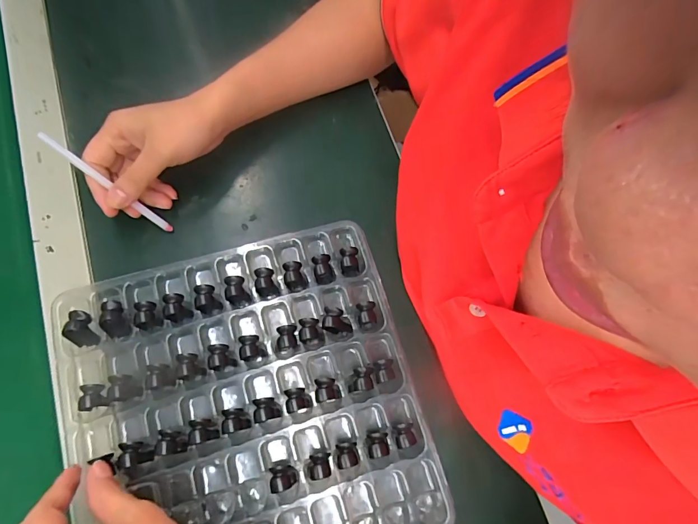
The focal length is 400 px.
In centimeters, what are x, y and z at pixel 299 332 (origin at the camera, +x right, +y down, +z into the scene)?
(-4.0, 5.7, 32.5)

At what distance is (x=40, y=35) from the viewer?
16.53 inches

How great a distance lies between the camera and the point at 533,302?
24.5cm

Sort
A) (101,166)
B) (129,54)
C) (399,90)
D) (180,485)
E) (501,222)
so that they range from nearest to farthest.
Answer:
(501,222), (180,485), (101,166), (129,54), (399,90)

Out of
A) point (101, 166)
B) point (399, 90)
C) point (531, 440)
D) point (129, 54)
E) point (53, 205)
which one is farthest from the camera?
point (399, 90)

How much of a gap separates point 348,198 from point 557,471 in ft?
0.888

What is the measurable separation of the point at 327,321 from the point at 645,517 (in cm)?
21.8

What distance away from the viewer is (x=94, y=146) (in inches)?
12.71

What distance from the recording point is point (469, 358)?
287mm

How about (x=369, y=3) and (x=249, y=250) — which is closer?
(x=249, y=250)

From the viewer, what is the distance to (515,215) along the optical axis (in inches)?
8.58

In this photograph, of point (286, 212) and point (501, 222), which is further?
point (286, 212)

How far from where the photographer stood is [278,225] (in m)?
0.378

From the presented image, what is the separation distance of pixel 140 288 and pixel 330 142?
223 millimetres

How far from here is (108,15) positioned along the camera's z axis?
474mm

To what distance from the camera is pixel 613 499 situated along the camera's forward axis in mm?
204

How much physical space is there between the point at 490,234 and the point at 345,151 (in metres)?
0.224

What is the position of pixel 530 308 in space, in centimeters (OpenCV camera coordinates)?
(11.2, 2.9, 24.9)

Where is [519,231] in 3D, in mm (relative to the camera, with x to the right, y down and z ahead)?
(95, -17, 223)

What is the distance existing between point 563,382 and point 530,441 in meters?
0.076

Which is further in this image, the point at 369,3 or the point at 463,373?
the point at 369,3

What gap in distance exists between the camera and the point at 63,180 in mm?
364

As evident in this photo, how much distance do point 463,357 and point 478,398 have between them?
2.9cm
